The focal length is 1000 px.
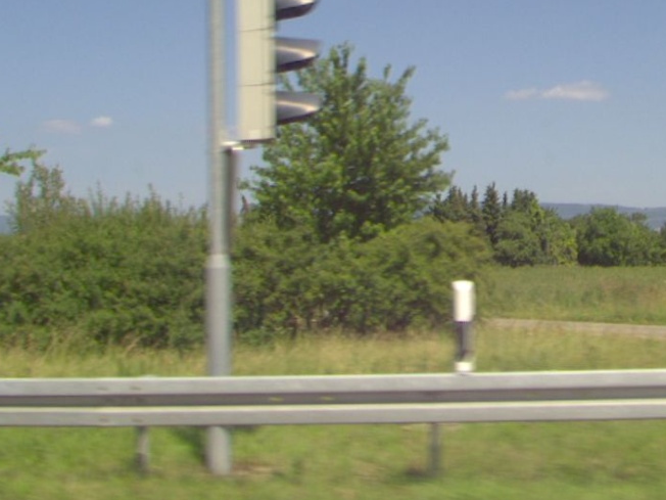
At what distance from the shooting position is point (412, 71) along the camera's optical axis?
22.1 metres

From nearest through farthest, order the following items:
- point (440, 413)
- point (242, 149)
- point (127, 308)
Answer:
point (440, 413) → point (242, 149) → point (127, 308)

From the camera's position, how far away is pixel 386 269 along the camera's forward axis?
1990 centimetres

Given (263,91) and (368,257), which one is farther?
(368,257)

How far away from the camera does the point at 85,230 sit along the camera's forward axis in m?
21.5

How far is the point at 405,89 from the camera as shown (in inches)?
873

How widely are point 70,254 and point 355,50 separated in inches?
277

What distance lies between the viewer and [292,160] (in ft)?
71.2

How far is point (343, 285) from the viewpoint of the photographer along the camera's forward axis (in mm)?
19869

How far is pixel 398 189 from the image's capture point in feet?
70.3

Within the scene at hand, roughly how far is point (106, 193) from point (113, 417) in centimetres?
1595

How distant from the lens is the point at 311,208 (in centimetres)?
2178

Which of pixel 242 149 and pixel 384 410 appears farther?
pixel 242 149

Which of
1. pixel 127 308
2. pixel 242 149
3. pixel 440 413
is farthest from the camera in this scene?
pixel 127 308

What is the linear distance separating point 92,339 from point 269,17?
13.5m

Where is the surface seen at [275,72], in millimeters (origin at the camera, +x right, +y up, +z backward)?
(-384, 1197, -7113)

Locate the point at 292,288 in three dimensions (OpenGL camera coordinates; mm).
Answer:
(-735, -734, -19885)

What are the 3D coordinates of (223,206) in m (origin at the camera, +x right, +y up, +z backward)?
(-0.75, 0.30, -7.23)

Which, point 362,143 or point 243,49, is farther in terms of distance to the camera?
point 362,143

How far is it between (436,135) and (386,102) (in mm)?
1654

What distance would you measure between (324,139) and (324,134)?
1.84 meters

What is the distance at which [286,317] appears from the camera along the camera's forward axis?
19606 millimetres

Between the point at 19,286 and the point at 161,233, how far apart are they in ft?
9.89
